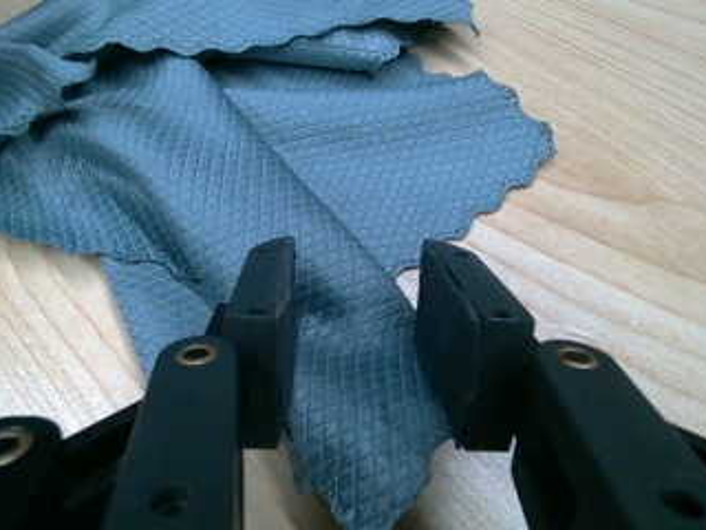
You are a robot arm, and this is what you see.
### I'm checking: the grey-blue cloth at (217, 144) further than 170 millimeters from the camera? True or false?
false

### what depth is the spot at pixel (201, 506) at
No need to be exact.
43 millimeters

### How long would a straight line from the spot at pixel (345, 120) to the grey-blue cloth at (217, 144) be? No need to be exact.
39 millimeters

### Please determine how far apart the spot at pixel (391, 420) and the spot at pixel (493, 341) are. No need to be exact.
28 millimeters

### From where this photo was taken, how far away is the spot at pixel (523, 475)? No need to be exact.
67 millimeters

